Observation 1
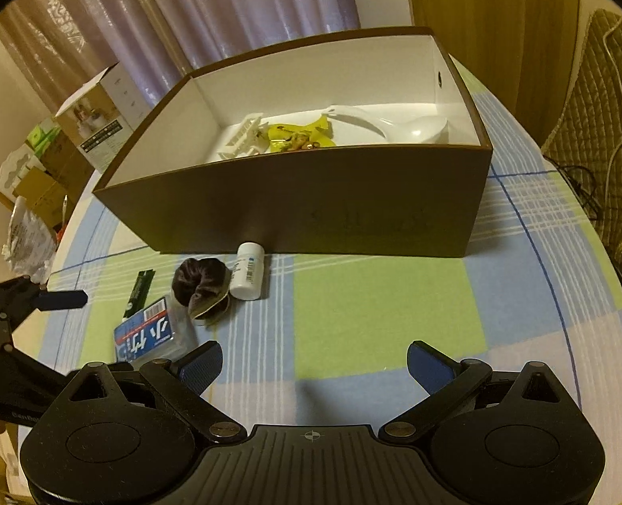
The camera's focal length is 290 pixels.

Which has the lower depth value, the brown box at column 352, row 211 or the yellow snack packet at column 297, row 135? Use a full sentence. Of the brown box at column 352, row 211 and the yellow snack packet at column 297, row 135, the one in front from the camera's view is the brown box.
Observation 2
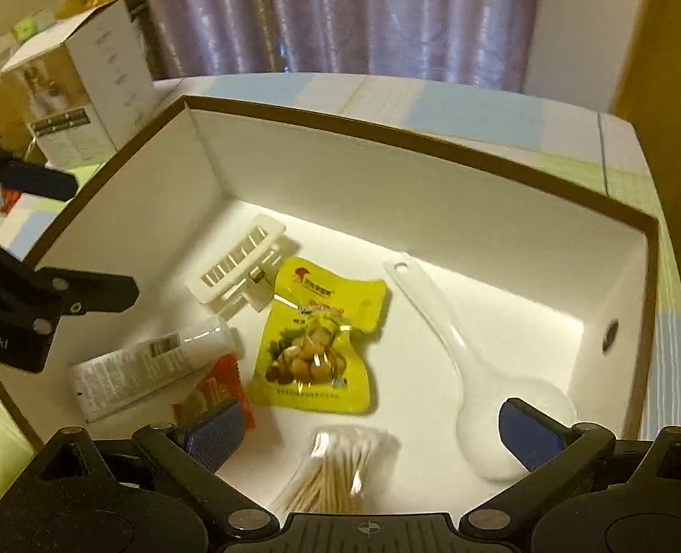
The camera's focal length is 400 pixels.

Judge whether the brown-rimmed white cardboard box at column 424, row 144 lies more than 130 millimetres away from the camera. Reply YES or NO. YES
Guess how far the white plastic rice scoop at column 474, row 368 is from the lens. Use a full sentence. The range from the camera to the white plastic rice scoop at column 474, row 368 is 245 millimetres.
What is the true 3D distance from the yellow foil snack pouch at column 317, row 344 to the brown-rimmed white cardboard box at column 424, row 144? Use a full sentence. The vector from the yellow foil snack pouch at column 317, row 344 to the brown-rimmed white cardboard box at column 424, row 144 has a length of 140 millimetres.
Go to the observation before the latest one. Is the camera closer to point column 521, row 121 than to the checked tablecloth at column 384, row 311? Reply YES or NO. NO
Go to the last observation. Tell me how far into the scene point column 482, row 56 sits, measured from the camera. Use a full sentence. Point column 482, row 56 has a depth from the camera of 1167 millimetres.
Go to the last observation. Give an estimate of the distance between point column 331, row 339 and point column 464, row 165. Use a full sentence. The segment joining point column 331, row 339 and point column 464, row 165 has a length of 137 millimetres.
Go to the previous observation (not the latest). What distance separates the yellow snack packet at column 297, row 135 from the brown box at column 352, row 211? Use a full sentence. The distance from the yellow snack packet at column 297, row 135 to the brown box at column 352, row 211 is 181 millimetres.
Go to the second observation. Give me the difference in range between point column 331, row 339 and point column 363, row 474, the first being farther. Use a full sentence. The camera's distance to point column 331, row 339 is greater than its distance to point column 363, row 474 by 50 millimetres.
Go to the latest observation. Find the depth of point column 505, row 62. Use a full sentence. The z-distance from the camera to point column 505, row 62 is 1154 millimetres.
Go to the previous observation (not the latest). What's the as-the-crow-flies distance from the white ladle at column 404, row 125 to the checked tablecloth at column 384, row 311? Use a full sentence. A string stretched from the white ladle at column 404, row 125 to the checked tablecloth at column 384, row 311 would measure 219 millimetres.
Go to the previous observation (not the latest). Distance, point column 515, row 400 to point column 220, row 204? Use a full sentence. The distance of point column 515, row 400 from point column 220, row 204 is about 224 millimetres.
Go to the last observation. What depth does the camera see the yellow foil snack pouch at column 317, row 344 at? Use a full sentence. Along the camera's viewing axis, the yellow foil snack pouch at column 317, row 344 is 261 millimetres out.
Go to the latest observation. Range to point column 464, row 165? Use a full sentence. The depth of point column 464, row 165 is 216 millimetres.
